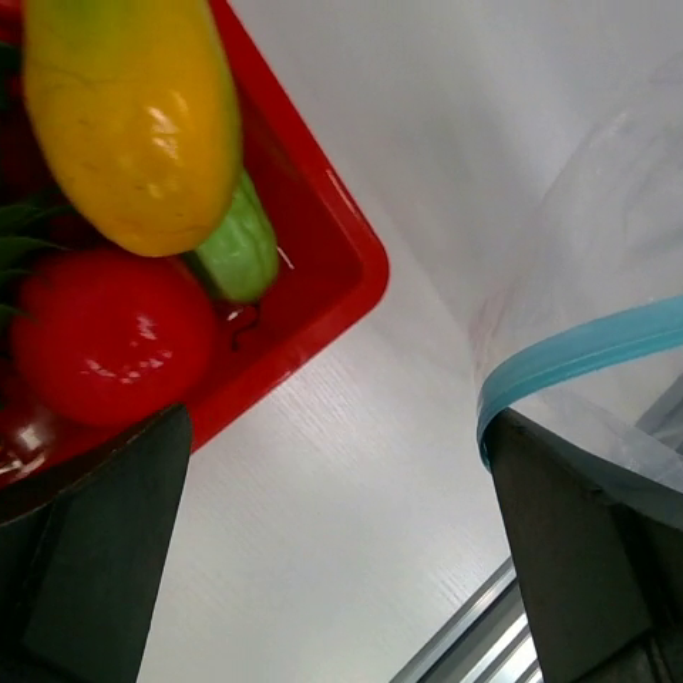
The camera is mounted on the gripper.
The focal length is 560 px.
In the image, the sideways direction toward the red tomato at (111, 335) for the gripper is left.
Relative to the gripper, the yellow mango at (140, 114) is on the left.
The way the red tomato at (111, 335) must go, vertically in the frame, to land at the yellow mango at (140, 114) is up.
